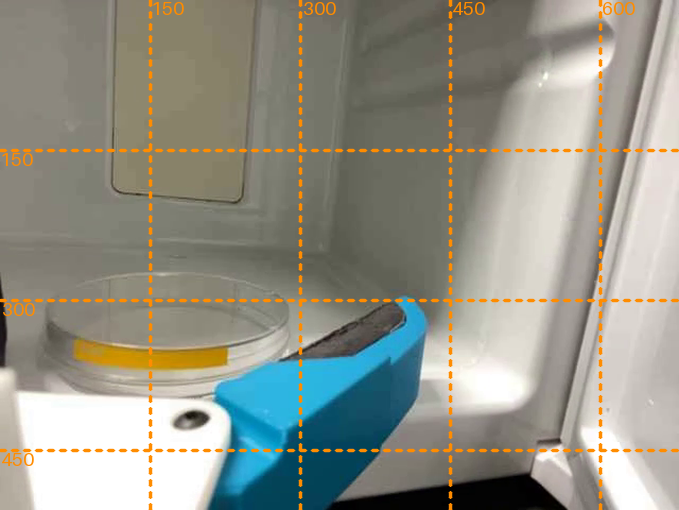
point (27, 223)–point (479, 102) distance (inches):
12.7
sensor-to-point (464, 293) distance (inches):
8.5
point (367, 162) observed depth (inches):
13.1
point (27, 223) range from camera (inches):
13.7
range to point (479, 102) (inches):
8.3
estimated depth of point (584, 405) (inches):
6.0
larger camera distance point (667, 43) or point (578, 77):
point (578, 77)
